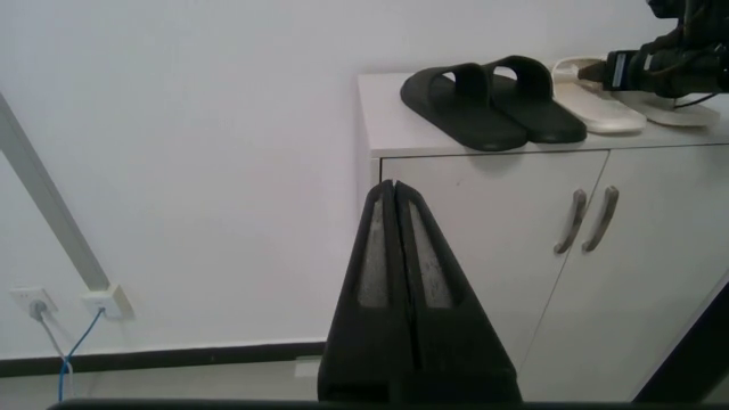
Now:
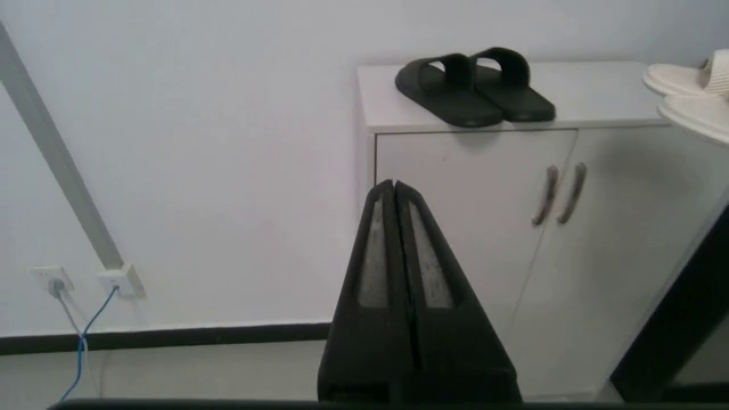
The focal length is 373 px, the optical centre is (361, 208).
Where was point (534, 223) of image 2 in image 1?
[557, 251]
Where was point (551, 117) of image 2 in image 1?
[581, 139]
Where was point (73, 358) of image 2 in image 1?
[58, 381]
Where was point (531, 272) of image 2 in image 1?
[550, 302]
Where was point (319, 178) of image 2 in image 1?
[317, 193]
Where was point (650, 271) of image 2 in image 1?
[681, 299]
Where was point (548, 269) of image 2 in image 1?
[569, 298]
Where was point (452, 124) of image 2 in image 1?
[469, 147]
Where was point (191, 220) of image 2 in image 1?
[181, 238]
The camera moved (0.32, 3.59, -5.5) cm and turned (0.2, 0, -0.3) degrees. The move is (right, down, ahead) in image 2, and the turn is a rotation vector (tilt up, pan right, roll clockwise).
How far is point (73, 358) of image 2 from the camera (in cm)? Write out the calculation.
Match in image 1: (58, 381)
Lens distortion: small
With the camera's turn undone = (58, 381) rotated by (-0.2, 0, 0.3) degrees = (57, 381)
Parallax in y = 381 - 358 = 23 px
Pixels from centre = 381 - 208 = 173 px
Depth = (focal length * move down - pixels from centre * move ahead) / parallax = (373 * 3.59 - 173 * (-5.5)) / 23 = (1339.07 - (-951.5)) / 23 = 2290.57 / 23 = 99.6 cm
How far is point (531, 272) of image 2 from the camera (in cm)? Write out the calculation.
Match in image 1: (550, 302)
Lens distortion: small
With the camera's turn undone = (550, 302) rotated by (-0.2, 0, 0.3) degrees = (550, 304)
Parallax in y = 304 - 272 = 32 px
Pixels from centre = 304 - 208 = 96 px
Depth = (focal length * move down - pixels from centre * move ahead) / parallax = (373 * 3.59 - 96 * (-5.5)) / 32 = (1339.07 - (-528)) / 32 = 1867.07 / 32 = 58.3 cm
